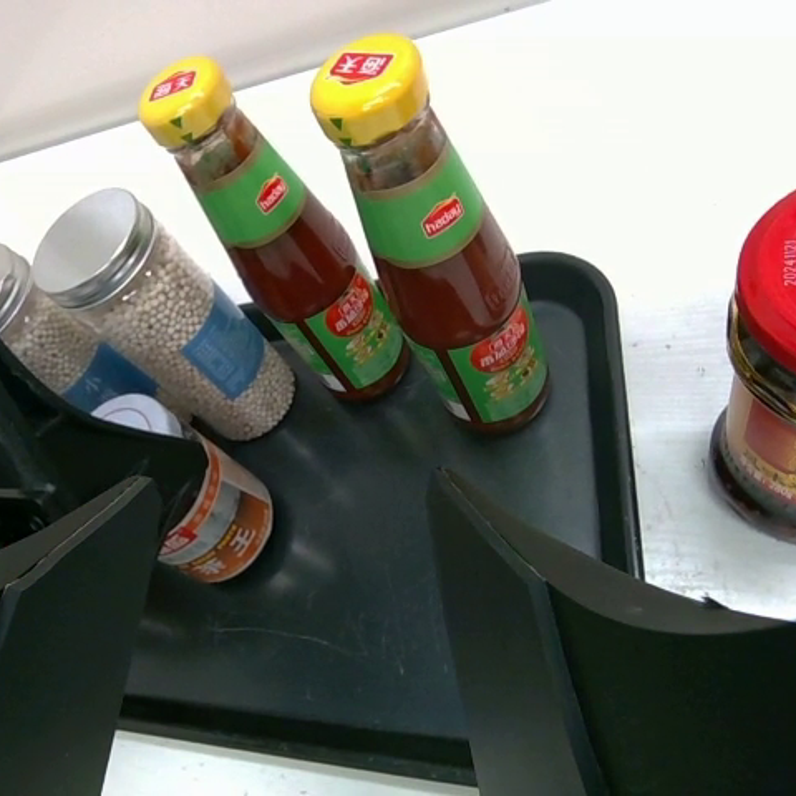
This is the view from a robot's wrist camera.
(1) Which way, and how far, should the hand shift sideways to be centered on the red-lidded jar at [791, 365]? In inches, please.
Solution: right 4.7 in
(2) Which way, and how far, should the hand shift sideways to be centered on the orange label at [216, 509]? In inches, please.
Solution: left 1.5 in
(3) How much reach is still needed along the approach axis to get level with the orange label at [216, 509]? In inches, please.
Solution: around 2.8 in
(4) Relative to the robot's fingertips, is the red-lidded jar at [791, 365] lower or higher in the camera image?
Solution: higher
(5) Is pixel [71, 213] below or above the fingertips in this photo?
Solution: above
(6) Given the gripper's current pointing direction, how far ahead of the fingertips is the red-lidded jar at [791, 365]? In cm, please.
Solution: around 2.5 cm
